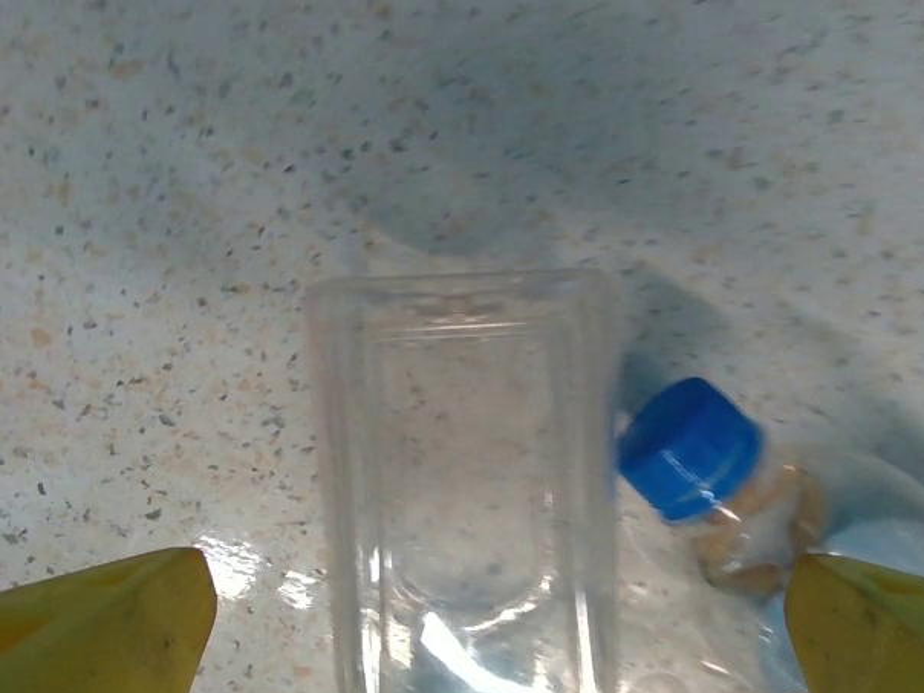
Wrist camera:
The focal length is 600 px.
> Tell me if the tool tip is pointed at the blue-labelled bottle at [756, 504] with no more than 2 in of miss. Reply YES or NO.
NO
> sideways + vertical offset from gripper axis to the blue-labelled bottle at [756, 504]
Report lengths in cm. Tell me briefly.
Shift 7.3 cm right and 3.8 cm down.
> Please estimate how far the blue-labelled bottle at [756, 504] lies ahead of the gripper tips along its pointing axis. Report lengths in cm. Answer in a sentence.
In the gripper's forward direction, the gap from the tips to the blue-labelled bottle at [756, 504] measures 6.5 cm.
